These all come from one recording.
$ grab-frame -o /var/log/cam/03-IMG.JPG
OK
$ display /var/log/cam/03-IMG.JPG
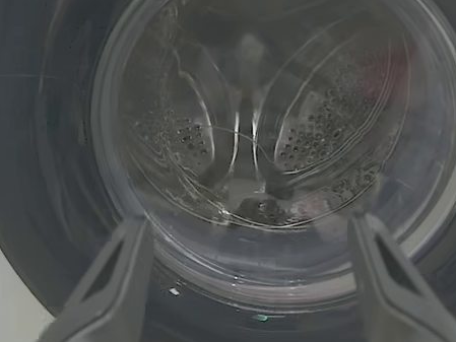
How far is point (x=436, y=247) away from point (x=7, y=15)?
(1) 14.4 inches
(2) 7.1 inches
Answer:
1
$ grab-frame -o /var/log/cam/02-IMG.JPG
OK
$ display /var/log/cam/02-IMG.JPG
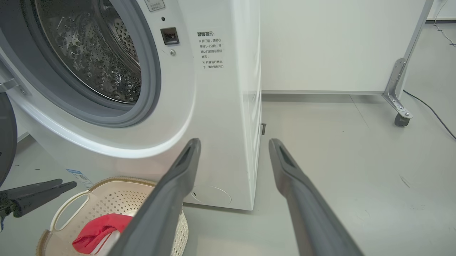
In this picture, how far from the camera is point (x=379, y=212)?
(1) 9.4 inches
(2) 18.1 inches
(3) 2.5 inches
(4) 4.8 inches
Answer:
2
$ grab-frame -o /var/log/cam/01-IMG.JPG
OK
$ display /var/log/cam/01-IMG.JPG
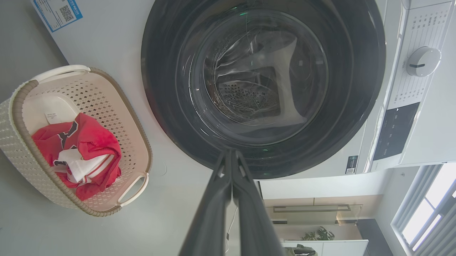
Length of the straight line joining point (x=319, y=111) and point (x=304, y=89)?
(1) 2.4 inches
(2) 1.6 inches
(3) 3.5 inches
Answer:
1
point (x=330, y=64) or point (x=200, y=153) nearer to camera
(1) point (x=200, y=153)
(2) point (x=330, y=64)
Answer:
2
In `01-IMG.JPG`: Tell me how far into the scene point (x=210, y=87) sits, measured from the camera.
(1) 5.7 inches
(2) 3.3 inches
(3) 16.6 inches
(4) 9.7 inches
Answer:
3
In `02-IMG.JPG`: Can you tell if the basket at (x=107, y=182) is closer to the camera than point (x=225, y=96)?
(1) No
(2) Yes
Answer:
1
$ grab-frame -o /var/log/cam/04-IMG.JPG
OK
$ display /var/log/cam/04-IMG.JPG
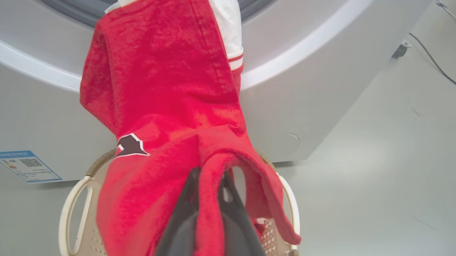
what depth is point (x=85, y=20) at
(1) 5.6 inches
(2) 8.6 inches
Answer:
2
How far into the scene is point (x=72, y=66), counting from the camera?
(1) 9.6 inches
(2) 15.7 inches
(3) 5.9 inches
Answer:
1
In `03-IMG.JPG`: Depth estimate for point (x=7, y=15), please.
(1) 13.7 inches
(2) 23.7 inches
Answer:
1
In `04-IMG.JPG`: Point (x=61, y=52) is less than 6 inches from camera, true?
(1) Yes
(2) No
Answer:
2
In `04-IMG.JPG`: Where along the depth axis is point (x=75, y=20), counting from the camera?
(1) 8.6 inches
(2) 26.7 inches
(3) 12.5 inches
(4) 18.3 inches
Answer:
1
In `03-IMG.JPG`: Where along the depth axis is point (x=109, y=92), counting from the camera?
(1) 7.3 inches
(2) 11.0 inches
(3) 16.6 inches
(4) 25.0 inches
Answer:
3
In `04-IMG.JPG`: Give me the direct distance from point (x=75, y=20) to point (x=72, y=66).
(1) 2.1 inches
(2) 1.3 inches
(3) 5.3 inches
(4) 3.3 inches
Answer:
1
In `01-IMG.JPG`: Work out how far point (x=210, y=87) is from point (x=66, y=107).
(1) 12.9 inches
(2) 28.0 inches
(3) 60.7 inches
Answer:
1
